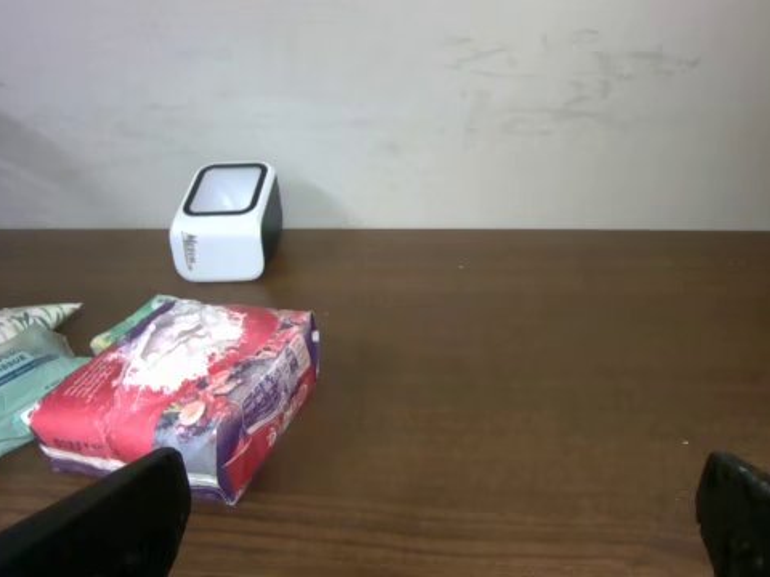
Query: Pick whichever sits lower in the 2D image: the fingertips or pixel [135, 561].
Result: pixel [135, 561]
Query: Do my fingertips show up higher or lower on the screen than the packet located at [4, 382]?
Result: lower
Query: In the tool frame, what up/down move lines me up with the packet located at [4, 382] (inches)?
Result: down: 4.7
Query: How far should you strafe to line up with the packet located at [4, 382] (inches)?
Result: left: 10.9
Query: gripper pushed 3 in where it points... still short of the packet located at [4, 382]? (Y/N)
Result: Y
